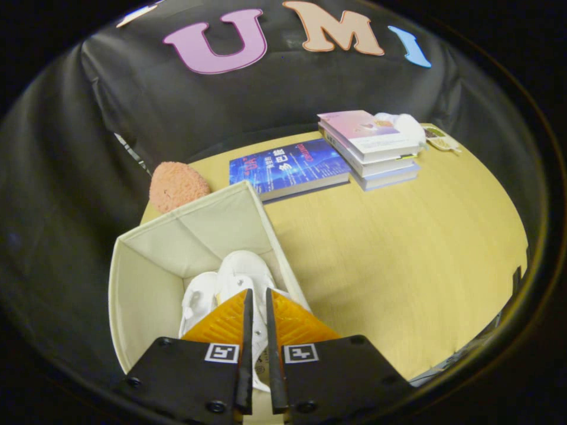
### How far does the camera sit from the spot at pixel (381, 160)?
34.8 cm

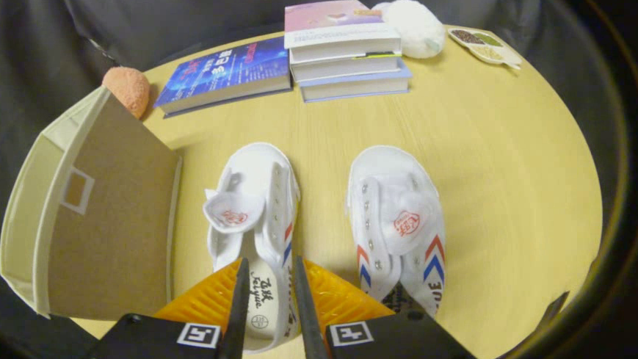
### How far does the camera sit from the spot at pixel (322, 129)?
31.1 cm

